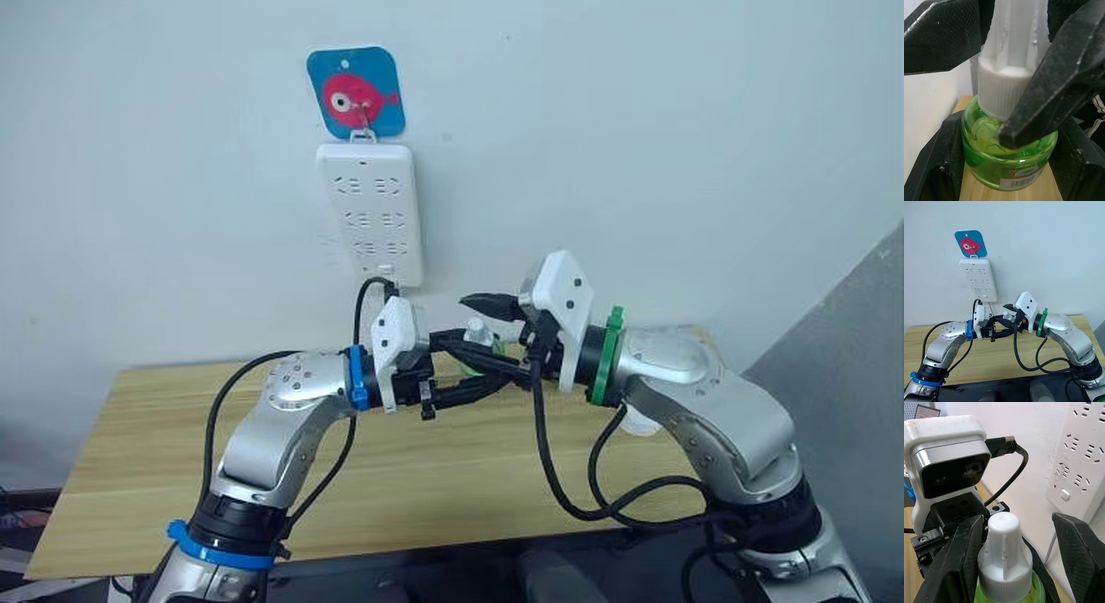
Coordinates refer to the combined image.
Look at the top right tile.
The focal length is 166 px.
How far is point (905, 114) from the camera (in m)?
0.29
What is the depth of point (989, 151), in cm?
6.2
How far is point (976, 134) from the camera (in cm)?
6.5
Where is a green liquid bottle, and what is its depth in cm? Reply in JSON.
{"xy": [1009, 157], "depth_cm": 6.1}
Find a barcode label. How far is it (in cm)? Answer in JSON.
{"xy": [1021, 179], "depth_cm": 6.8}
